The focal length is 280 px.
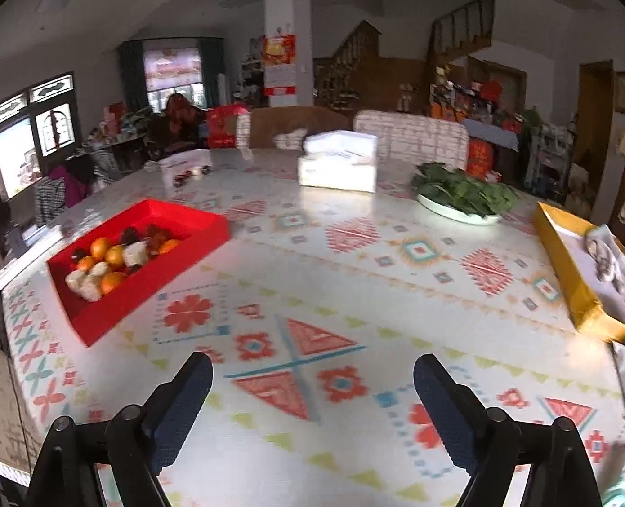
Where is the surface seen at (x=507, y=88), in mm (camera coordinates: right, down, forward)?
(2982, -2655, 2903)

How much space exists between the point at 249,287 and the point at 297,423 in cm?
15.3

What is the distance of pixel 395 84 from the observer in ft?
10.487

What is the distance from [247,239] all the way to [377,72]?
408.6 centimetres

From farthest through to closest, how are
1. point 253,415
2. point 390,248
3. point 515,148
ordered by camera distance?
point 515,148, point 390,248, point 253,415

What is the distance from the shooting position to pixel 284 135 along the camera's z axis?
99.9cm

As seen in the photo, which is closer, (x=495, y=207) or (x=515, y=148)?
(x=495, y=207)

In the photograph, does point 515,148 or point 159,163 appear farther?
point 515,148

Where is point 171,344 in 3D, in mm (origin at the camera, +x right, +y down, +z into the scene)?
(-126, 79, 213)

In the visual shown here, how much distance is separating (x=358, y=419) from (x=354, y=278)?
153 mm

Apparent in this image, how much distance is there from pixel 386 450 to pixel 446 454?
0.137ft

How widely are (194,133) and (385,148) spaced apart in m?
3.344

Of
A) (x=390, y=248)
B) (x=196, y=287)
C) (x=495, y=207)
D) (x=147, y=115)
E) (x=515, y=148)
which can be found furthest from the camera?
(x=147, y=115)

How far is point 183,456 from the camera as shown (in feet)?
0.429

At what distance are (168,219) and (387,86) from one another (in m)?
3.845

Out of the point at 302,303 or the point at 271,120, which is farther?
the point at 271,120

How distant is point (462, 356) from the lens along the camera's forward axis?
19.3 cm

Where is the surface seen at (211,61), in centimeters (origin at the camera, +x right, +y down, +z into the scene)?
(-238.0, -467.4, 512.0)

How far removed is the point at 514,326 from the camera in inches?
8.36

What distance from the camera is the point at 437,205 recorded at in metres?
0.399

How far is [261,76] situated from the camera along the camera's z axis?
8.244ft

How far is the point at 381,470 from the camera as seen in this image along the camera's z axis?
125 millimetres

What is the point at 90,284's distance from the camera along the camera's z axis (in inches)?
9.70
